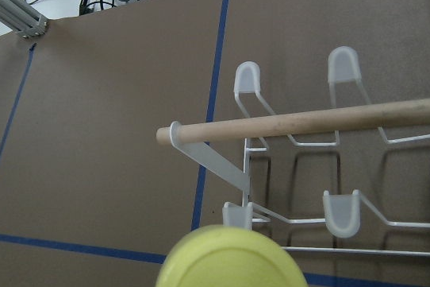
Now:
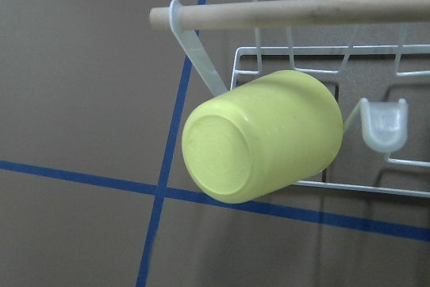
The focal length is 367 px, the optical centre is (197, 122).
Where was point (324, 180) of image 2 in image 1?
[335, 245]
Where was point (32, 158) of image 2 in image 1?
[83, 238]
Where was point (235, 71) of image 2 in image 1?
[246, 149]
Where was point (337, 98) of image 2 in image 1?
[339, 169]
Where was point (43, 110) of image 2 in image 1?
[89, 194]
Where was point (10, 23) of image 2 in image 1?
[60, 120]
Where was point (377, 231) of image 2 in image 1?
out of view
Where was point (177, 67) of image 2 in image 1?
hidden
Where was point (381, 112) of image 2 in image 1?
[336, 204]
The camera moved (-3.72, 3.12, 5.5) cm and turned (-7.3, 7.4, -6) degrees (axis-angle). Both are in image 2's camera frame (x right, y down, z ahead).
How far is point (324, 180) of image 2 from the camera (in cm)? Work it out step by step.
Same point in image 1: (335, 245)
Lens distortion: small
Without the rotation = (335, 245) rotated by (7.3, -7.4, 6) degrees = (269, 202)
Disparity in x = 269 − 324 = -55 px
Pixels from centre = 269 − 197 = 72 px
Depth = (focal length × move right − pixels from centre × move ahead) / disparity = (367 × (-3.72) − 72 × 5.5) / (-55) = (-1365.24 − 396) / (-55) = -1761.24 / (-55) = 32.0 cm
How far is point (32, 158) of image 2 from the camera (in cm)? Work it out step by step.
Same point in image 1: (83, 238)
Lens distortion: small
Without the rotation = (83, 238) rotated by (7.3, -7.4, 6) degrees = (23, 178)
Disparity in y = 178 − 158 = 20 px
Pixels from centre = 178 − 122 = 56 px
Depth = (focal length × move down − pixels from centre × move ahead) / disparity = (367 × 3.12 − 56 × 5.5) / 20 = (1145.04 − 308) / 20 = 837.04 / 20 = 41.9 cm
